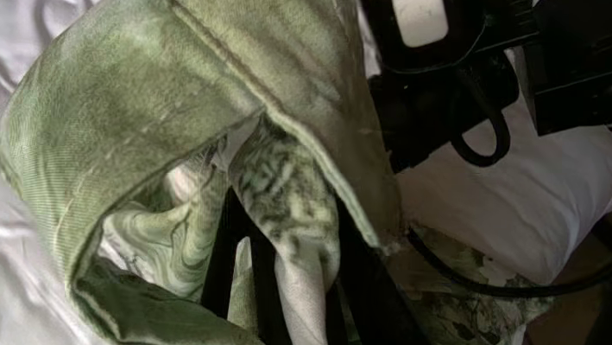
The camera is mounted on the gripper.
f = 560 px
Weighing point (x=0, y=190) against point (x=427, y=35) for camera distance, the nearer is point (x=427, y=35).
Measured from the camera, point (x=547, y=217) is 68.5 centimetres away.
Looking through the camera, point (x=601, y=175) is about 75.8 centimetres away.
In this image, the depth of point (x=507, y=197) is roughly 66.7 centimetres.
